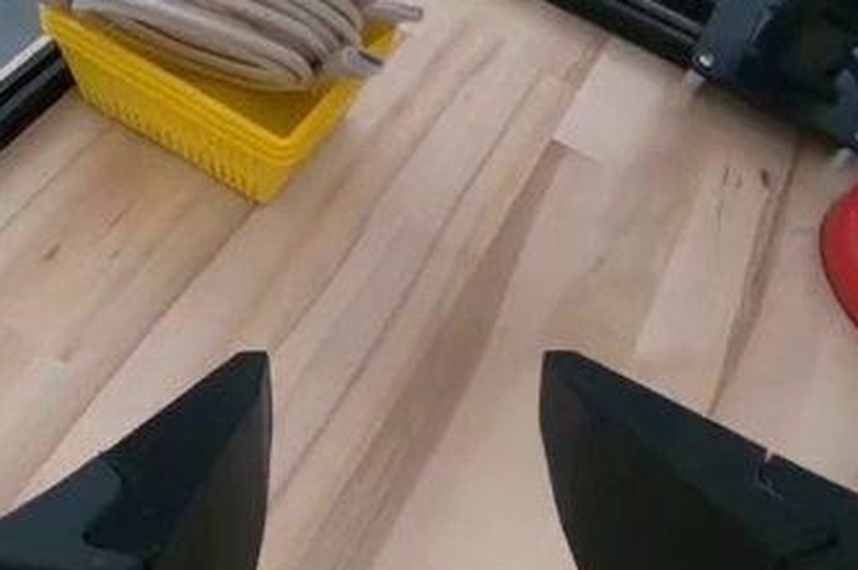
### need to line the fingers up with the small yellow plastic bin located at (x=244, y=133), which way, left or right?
Looks like left.

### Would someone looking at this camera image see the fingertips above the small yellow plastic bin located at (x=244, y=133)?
No.

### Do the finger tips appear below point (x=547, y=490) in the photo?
No.

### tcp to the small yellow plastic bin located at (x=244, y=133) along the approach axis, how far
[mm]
I'd say 303 millimeters.

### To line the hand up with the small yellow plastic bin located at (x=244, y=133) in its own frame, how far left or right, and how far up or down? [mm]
It's 55 millimeters left and 31 millimeters down.

